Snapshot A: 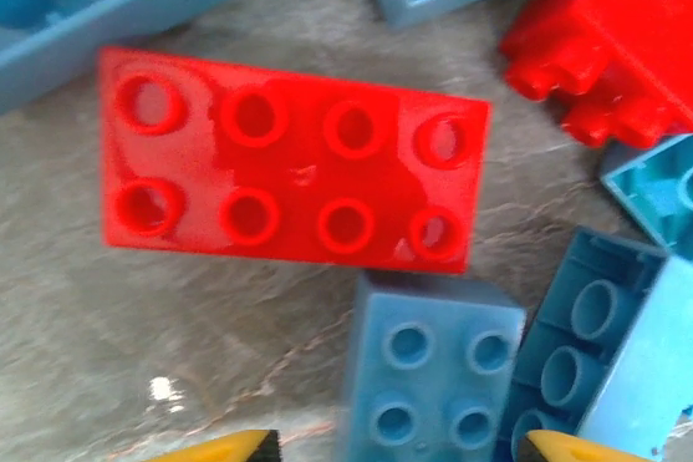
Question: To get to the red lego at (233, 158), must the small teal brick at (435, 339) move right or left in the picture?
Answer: left

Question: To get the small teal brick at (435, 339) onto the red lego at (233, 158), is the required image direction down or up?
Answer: up

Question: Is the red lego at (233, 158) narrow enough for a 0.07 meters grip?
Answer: yes

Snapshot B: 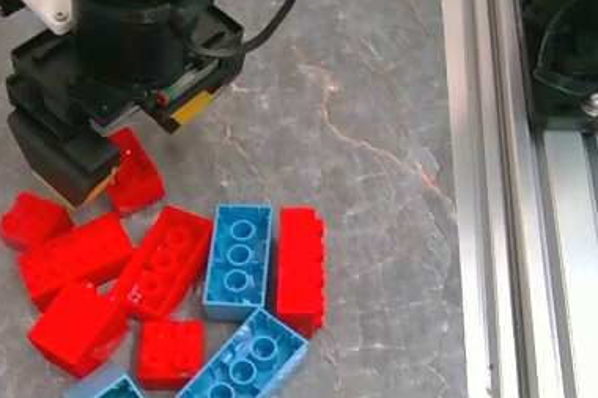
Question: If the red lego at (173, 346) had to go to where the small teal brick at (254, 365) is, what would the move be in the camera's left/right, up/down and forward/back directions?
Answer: 0.040 meters right, 0.008 meters down and 0.014 meters back

